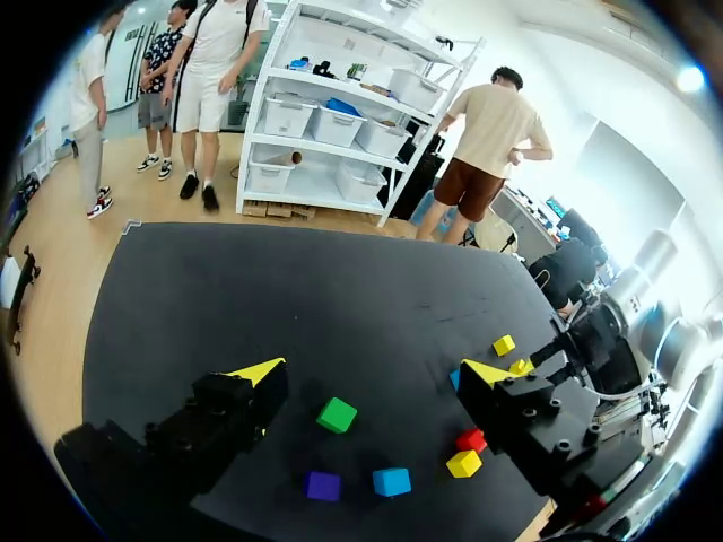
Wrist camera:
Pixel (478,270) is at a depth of 23.8 in.
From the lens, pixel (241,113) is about 85.9 in away.
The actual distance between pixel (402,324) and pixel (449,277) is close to 8.1 in.
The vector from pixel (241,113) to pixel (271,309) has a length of 127.7 in.
